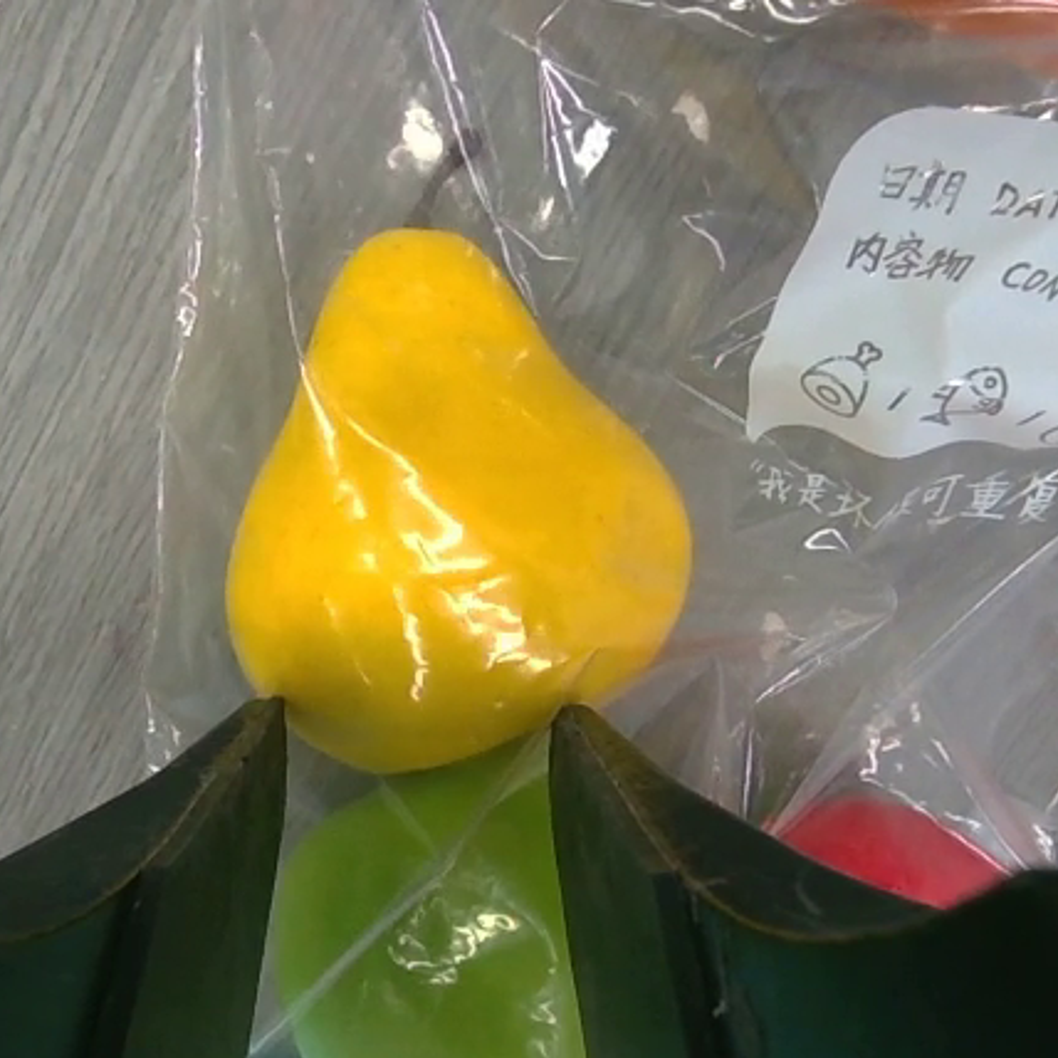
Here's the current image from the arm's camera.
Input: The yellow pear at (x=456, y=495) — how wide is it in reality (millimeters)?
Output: Approximately 67 millimetres
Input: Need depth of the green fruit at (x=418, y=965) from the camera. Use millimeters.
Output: Approximately 149 millimetres
